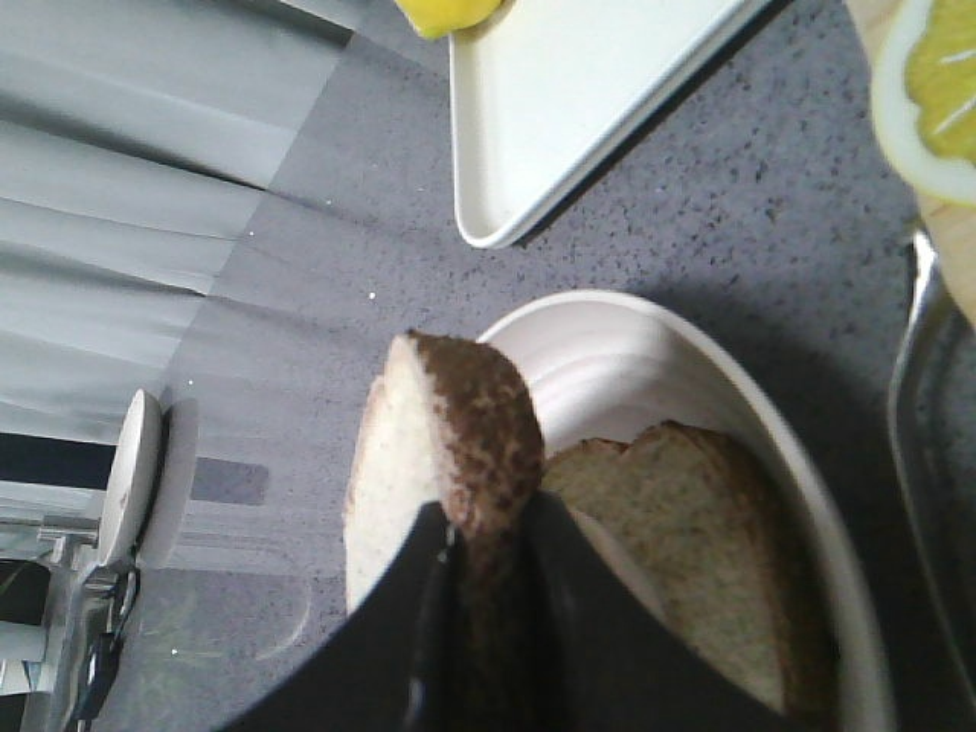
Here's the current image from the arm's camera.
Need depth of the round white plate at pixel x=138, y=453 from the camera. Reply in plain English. The camera is separated from the round white plate at pixel x=138, y=453 by 35.1 inches.
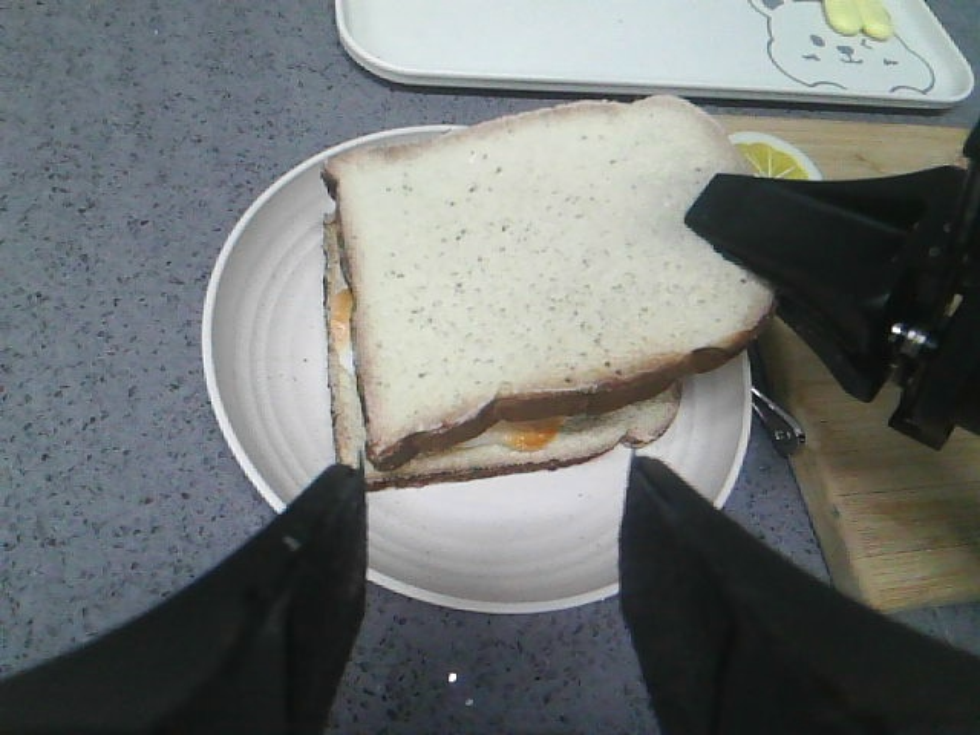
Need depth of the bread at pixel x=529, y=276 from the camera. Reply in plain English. The camera is separated from the bread at pixel x=529, y=276 by 9.2 inches.
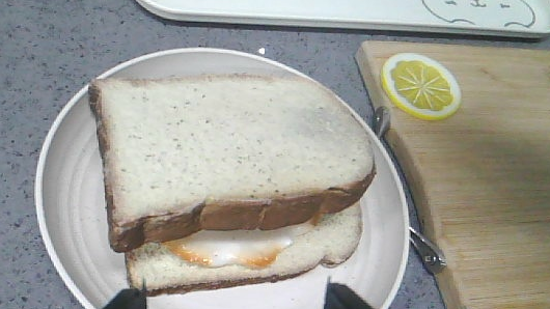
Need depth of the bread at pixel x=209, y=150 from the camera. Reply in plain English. The camera is separated from the bread at pixel x=209, y=150 by 9.8 inches.
